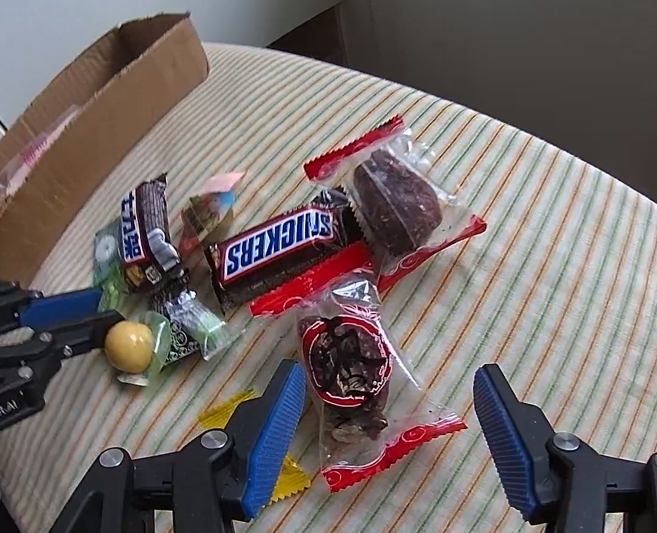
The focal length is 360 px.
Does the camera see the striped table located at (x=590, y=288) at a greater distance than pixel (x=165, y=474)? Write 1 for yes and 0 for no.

1

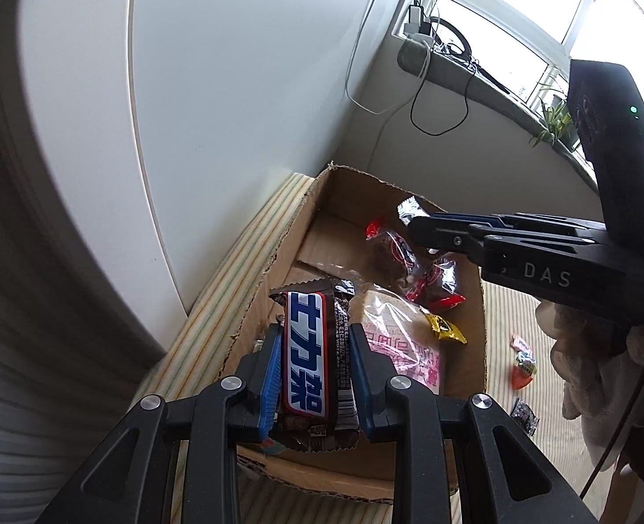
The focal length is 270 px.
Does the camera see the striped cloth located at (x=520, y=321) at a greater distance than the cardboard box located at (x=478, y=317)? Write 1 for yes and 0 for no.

1

